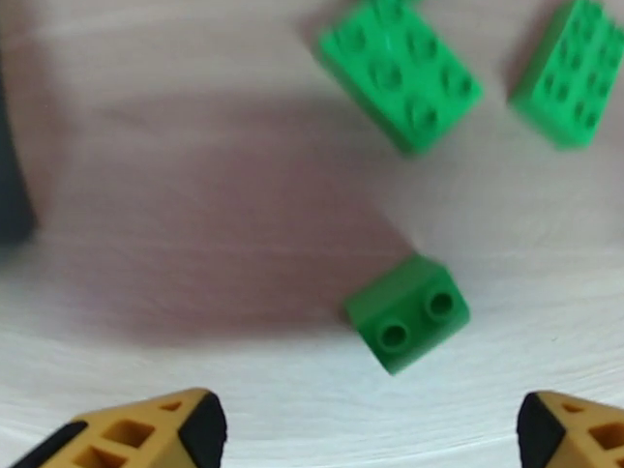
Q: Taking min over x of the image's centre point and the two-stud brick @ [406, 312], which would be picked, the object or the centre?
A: The centre
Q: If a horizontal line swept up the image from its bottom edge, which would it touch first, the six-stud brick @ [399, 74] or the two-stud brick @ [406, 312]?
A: The two-stud brick
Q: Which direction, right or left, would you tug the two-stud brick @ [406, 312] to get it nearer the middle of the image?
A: Left
